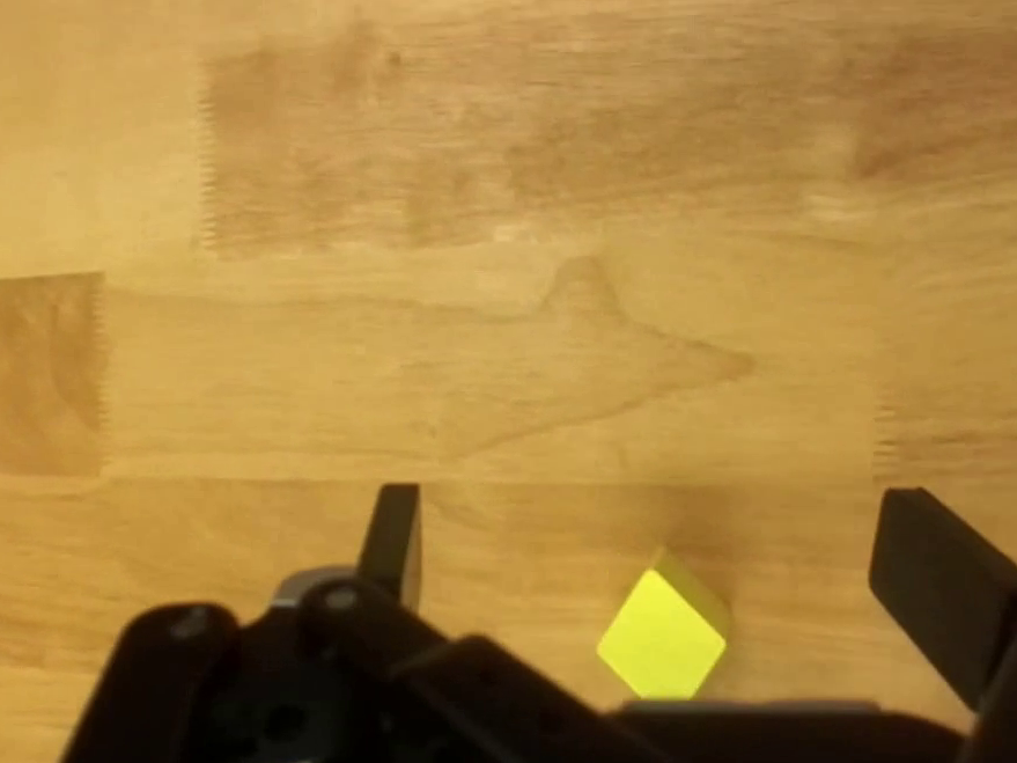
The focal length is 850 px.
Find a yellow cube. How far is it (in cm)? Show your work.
Pixel: (661, 646)
Edge pixels: (625, 602), (711, 671)
Size in pixels = sqrt((711 - 625)^2 + (671 - 602)^2) = 110 px
Actual size ≈ 2.8 cm
Distance from the camera = focal length * actual size / size in pixels = 850 * 2.8 / 110 = 21.6 cm
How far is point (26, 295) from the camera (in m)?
0.329
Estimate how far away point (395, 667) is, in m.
0.094
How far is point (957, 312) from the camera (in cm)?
23.4
